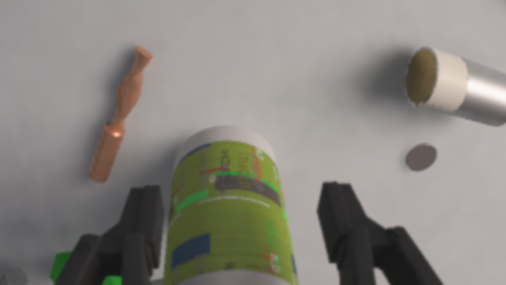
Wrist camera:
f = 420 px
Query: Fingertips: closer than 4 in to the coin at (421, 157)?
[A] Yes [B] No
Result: B
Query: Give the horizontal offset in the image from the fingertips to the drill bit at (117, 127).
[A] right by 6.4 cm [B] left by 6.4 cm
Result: B
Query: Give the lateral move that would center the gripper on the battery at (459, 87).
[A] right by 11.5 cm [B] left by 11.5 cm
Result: A
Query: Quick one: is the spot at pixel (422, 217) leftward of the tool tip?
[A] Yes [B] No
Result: B
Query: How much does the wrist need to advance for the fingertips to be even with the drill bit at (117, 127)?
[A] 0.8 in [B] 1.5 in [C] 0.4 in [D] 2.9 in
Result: D
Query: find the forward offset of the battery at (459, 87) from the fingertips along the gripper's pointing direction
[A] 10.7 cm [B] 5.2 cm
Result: B
